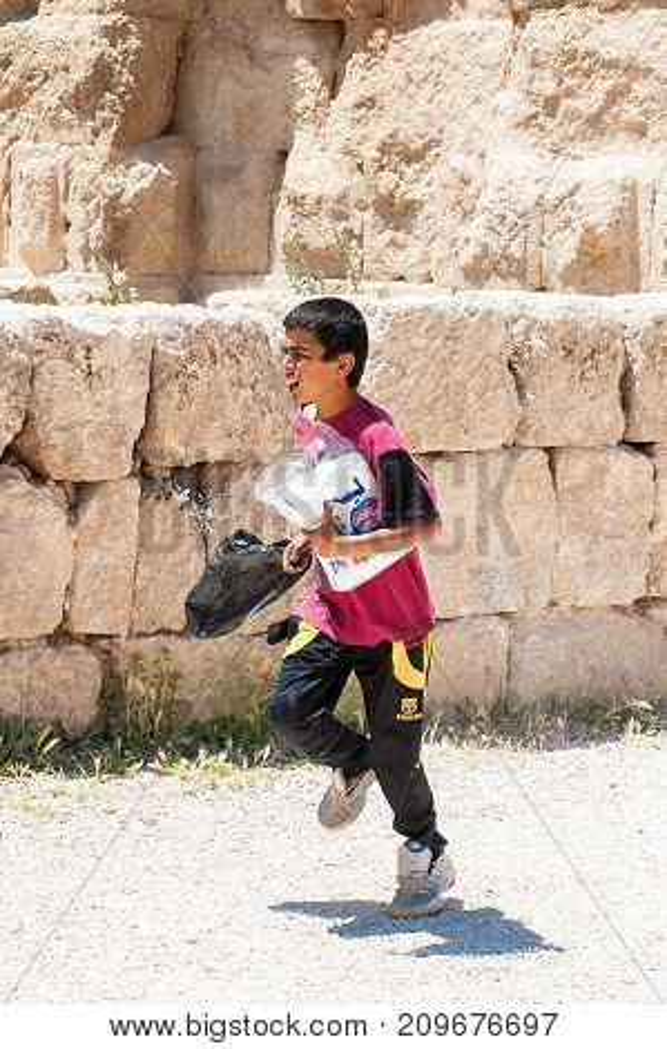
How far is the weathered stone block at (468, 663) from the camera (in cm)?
1293.7
